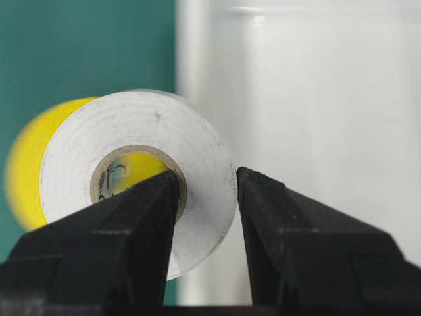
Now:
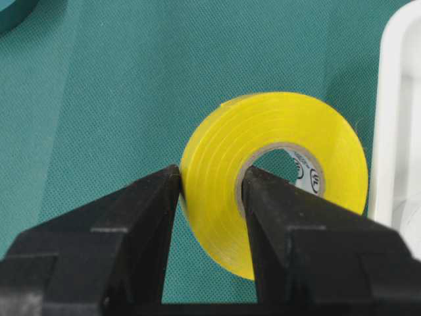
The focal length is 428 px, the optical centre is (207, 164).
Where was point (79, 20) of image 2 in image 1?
out of view
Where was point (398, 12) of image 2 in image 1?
out of view
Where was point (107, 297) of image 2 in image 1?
on the gripper
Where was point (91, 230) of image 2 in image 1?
on the gripper
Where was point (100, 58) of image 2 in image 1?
out of view
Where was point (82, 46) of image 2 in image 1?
out of view
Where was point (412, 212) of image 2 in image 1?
[267, 141]
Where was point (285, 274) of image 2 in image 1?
on the gripper
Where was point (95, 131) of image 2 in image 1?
out of view
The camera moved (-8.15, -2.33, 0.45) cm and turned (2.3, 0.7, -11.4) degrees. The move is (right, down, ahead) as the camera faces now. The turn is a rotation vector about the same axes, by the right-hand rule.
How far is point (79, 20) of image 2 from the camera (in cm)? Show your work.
In image 1: out of view, so can't triangulate
Depth by eye ≈ 22.4 cm
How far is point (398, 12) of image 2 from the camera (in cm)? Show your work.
In image 1: out of view, so can't triangulate
Depth by eye ≈ 20.6 cm
